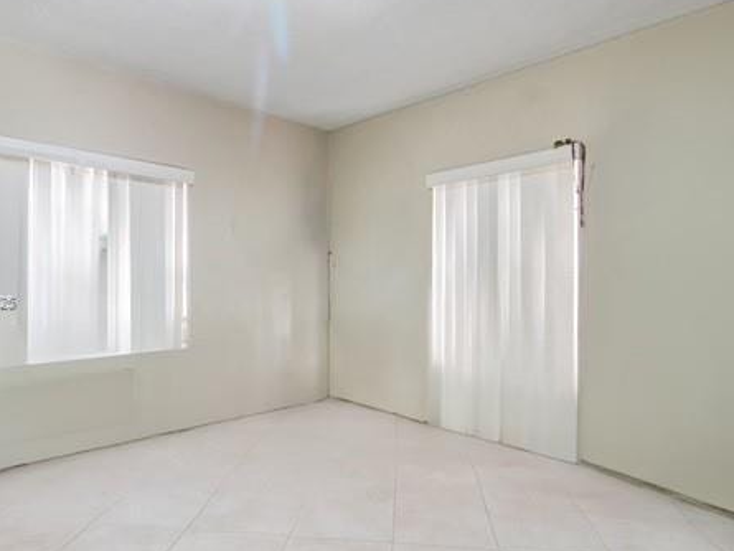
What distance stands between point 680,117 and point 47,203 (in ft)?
11.9

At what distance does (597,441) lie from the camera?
3035 millimetres

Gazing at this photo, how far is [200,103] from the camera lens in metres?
3.63

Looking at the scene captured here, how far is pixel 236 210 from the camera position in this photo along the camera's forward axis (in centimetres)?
387

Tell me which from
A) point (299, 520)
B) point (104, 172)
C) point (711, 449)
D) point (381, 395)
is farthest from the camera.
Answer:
point (381, 395)

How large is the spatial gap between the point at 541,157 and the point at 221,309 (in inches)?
99.2

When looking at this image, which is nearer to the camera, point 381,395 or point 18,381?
point 18,381

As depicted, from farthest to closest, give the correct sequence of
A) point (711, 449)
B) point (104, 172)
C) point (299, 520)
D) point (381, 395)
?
point (381, 395)
point (104, 172)
point (711, 449)
point (299, 520)

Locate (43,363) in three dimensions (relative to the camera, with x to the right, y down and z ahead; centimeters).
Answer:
(-202, 55, 278)

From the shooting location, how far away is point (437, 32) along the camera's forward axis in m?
2.85

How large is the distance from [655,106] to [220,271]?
2984 mm

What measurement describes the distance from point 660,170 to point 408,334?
2.03 metres

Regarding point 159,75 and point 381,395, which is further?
point 381,395

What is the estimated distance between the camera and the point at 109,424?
3.07m

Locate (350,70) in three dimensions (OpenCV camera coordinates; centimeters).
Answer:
(-13, -135, 329)

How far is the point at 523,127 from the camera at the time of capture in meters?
3.39

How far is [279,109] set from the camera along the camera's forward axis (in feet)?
13.1

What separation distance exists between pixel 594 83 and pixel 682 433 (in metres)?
2.03

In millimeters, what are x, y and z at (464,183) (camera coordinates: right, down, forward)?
(690, -661, 3697)

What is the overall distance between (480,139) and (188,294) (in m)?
2.41

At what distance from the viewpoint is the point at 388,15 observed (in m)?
2.63

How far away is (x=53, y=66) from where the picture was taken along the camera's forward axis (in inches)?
113
